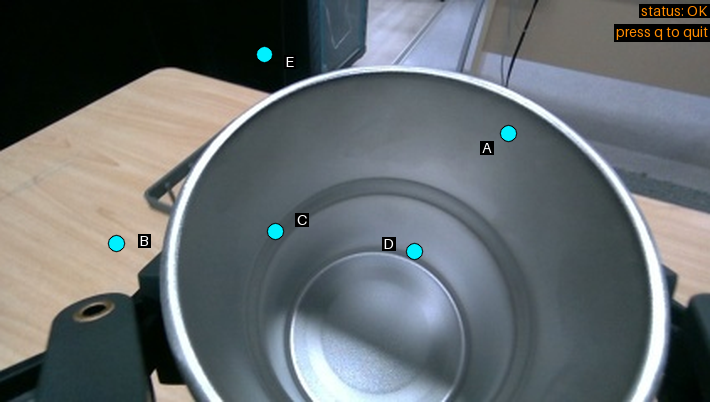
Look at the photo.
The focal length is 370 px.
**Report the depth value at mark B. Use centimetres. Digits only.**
30.6

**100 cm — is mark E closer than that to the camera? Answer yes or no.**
No.

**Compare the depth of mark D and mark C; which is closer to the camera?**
mark C

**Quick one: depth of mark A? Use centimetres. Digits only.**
7.2

